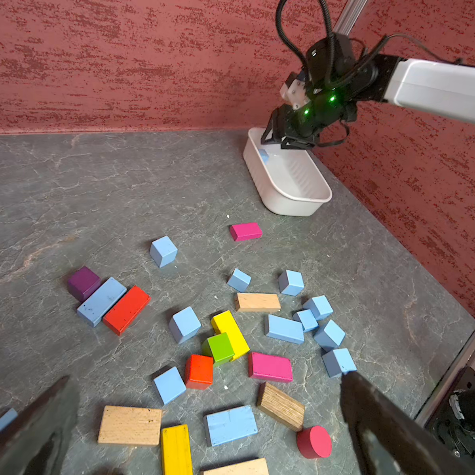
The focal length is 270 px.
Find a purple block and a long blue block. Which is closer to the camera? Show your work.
Purple block: pixel (84, 282), depth ≈ 34.6 cm
Long blue block: pixel (282, 329), depth ≈ 41.4 cm
Depths: 34.6 < 41.4
Closer to the camera: purple block
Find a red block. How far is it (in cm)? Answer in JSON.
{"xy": [134, 301], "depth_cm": 36.8}
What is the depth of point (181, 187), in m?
0.560
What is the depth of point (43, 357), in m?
0.308
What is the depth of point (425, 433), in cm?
6.7
